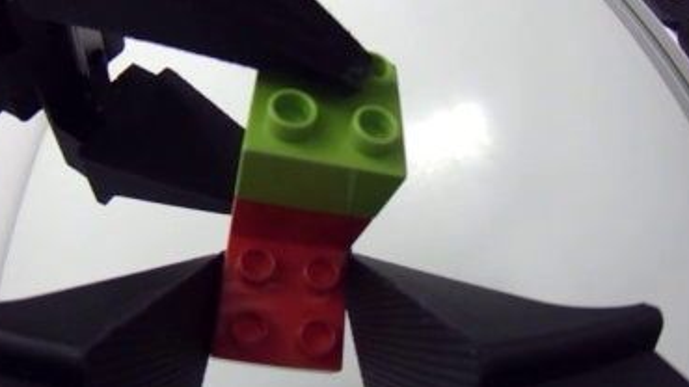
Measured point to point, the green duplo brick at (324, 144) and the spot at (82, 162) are 3.6 inches apart.
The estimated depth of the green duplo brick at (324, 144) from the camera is 2.9 inches.
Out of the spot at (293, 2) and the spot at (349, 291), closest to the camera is the spot at (293, 2).
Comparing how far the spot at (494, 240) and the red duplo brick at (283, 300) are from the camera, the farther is the spot at (494, 240).
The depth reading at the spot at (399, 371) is 2.7 inches.
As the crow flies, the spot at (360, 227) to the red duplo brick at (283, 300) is 1.0 inches.
